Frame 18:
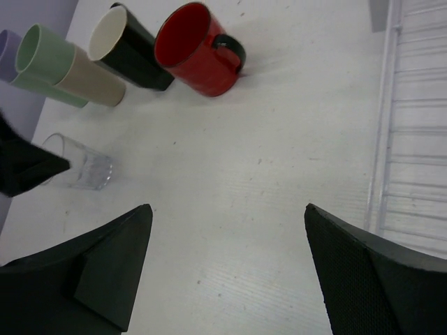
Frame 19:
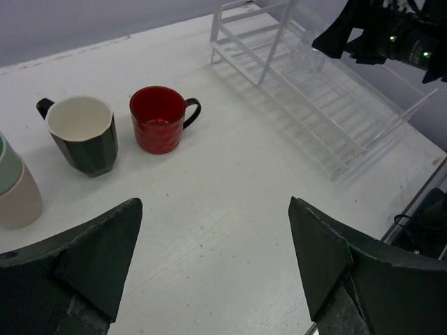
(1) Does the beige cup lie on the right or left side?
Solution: Left.
